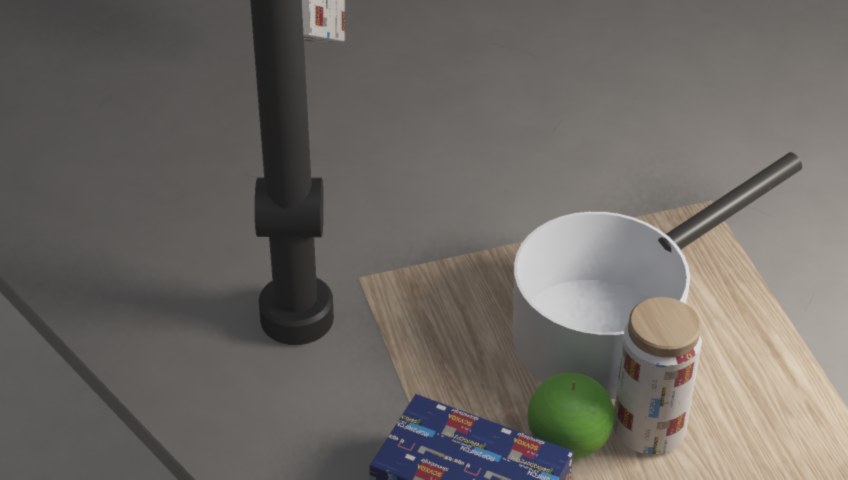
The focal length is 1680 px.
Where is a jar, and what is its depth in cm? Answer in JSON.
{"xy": [657, 375], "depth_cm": 150.3}
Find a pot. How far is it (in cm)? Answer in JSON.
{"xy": [607, 279], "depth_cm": 174.5}
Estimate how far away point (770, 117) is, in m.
1.951
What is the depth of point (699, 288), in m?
1.746
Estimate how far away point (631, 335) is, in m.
1.502
